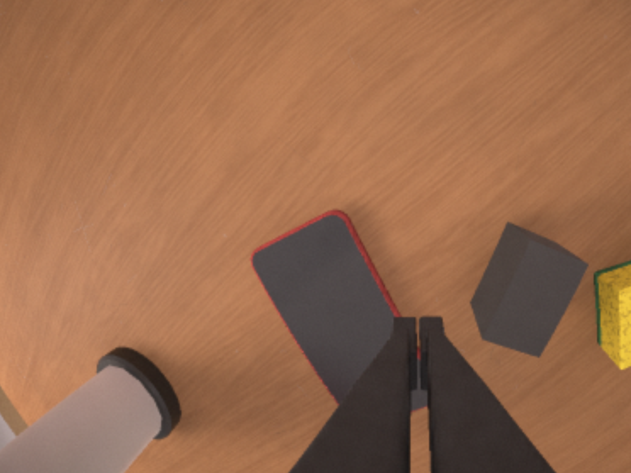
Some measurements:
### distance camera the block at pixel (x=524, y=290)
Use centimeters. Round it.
about 15cm

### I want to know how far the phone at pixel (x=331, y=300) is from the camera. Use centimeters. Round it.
about 22cm

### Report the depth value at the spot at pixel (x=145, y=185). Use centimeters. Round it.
about 25cm

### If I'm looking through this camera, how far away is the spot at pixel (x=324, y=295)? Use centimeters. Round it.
about 22cm

